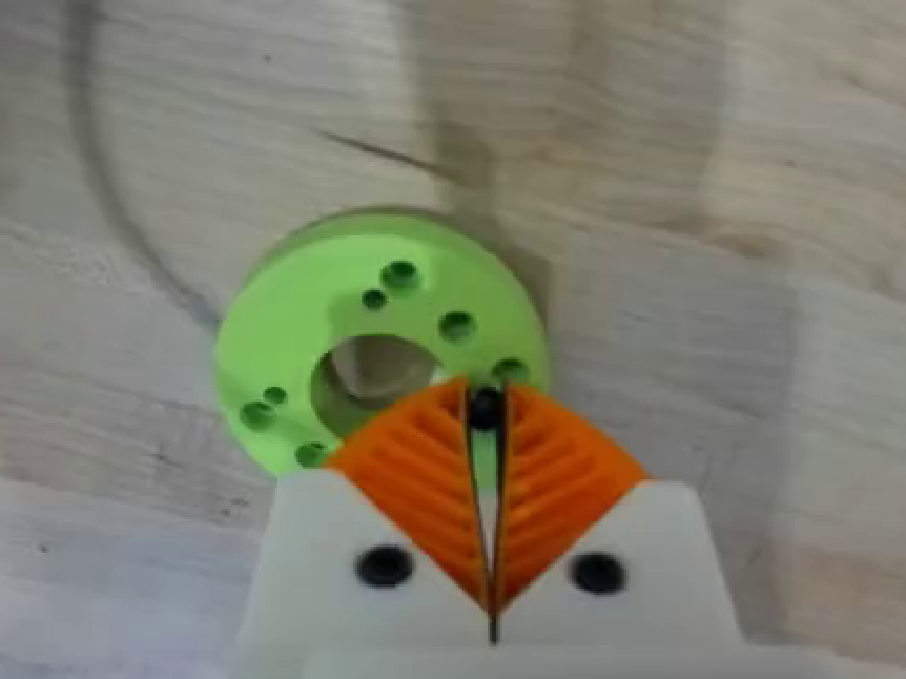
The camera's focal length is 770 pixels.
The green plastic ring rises 3.6 cm from the table.
